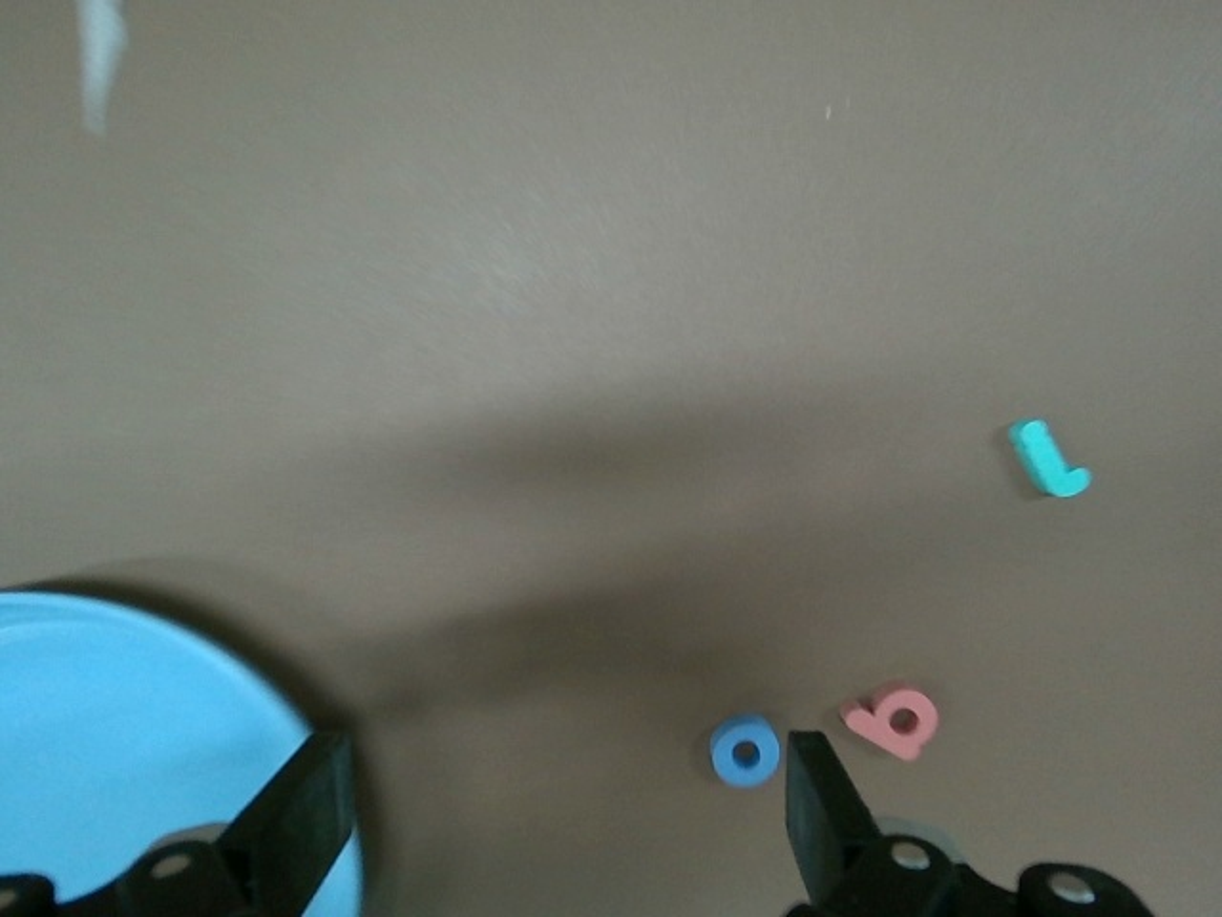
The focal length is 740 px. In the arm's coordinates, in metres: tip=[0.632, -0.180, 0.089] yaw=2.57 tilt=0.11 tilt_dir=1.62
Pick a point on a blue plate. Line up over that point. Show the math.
Blue plate: at (142, 736)
Spot straight below the gripper: (570, 595)
Gap right in the picture ≈ -0.148 m
Gap up in the picture ≈ -0.042 m
Picture right, in the arm's axes = (cos(yaw), sin(yaw)) = (cos(2.57), sin(2.57)) = (-0.841, 0.541)
Picture up, in the arm's axes = (-sin(yaw), cos(yaw)) = (-0.541, -0.841)
Move = gap right × picture right + gap up × picture up = -0.148 × (-0.841, 0.541) + (-0.042) × (-0.541, -0.841) = (0.147, -0.045) m
Goal = tip + move = (0.632, -0.180) + (0.147, -0.045) = (0.779, -0.225) m
Length of the move = √(0.147² + (-0.045)²) = 0.154 m
Lined up already (within 0.02 m)? 0.154 ≥ 0.02, so no
